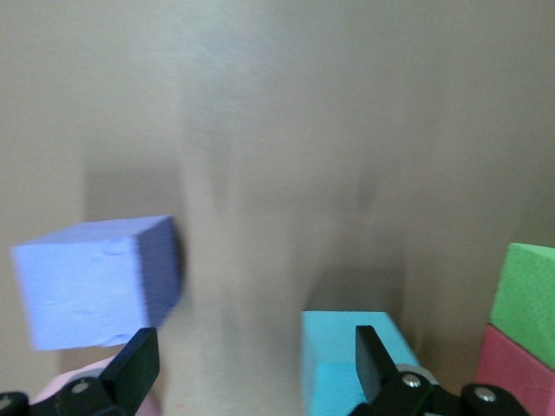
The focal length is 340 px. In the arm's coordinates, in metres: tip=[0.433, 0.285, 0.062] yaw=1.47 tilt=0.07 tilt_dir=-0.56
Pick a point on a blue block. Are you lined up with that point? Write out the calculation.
Blue block: at (99, 281)
Where the gripper would land: (265, 278)
Gap right in the picture ~ -0.082 m
Gap up in the picture ~ 0.022 m
Picture right, in the arm's axes = (cos(yaw), sin(yaw)) = (cos(1.47), sin(1.47)) = (0.101, 0.995)
Picture up, in the arm's axes = (-sin(yaw), cos(yaw)) = (-0.995, 0.101)
Move = gap right * picture right + gap up * picture up = -0.082 * (0.101, 0.995) + 0.022 * (-0.995, 0.101) = (-0.030, -0.079) m
Target = tip + move = (0.433, 0.285) + (-0.030, -0.079) = (0.403, 0.206) m
Length of the move = sqrt((-0.030)**2 + (-0.079)**2) = 0.085 m
Lined up (within 0.02 m)? 0.085 >= 0.02, so no
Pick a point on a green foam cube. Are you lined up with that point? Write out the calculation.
Green foam cube: at (523, 312)
Where the gripper would land: (265, 278)
Gap right in the picture ~ 0.164 m
Gap up in the picture ~ -0.017 m
Picture right, in the arm's axes = (cos(yaw), sin(yaw)) = (cos(1.47), sin(1.47)) = (0.101, 0.995)
Picture up, in the arm's axes = (-sin(yaw), cos(yaw)) = (-0.995, 0.101)
Move = gap right * picture right + gap up * picture up = 0.164 * (0.101, 0.995) + (-0.017) * (-0.995, 0.101) = (0.033, 0.161) m
Target = tip + move = (0.433, 0.285) + (0.033, 0.161) = (0.466, 0.446) m
Length of the move = sqrt(0.033**2 + 0.161**2) = 0.164 m
Lined up (within 0.02 m)? 0.164 >= 0.02, so no
